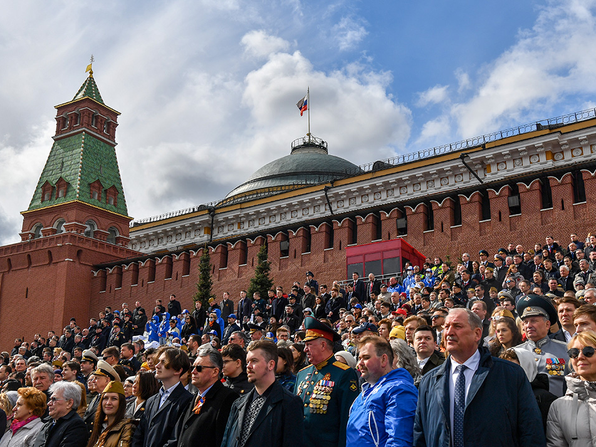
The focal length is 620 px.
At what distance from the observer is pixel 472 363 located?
12.8 feet

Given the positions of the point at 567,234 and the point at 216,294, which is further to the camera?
the point at 216,294

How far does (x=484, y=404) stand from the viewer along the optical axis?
12.1 feet

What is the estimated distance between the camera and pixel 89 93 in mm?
36621

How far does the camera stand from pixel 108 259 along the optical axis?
3238cm

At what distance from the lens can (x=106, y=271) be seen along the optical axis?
30932 mm

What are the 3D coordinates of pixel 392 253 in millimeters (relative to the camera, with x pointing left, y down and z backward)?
(-3166, 1006, -20654)

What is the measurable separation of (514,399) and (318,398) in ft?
5.62

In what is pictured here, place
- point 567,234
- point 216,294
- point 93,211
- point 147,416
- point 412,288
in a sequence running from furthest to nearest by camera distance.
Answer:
point 93,211 → point 216,294 → point 567,234 → point 412,288 → point 147,416

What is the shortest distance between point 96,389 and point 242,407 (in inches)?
102

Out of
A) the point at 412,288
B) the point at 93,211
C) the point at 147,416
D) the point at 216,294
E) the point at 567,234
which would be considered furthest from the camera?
the point at 93,211

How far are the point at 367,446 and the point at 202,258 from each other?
2271cm

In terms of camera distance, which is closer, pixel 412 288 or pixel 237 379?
pixel 237 379

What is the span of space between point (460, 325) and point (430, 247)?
18.7 m

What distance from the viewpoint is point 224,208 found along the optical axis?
33561mm

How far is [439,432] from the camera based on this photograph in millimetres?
3756

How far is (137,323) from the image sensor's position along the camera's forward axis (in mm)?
18720

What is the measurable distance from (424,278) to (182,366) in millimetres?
10869

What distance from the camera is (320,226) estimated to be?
24796 millimetres

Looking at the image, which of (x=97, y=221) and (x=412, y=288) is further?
(x=97, y=221)

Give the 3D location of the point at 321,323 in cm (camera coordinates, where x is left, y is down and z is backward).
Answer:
(-20, 85, -527)

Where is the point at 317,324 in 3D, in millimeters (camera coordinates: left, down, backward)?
(-166, 857, -5267)

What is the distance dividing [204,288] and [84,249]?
361 inches
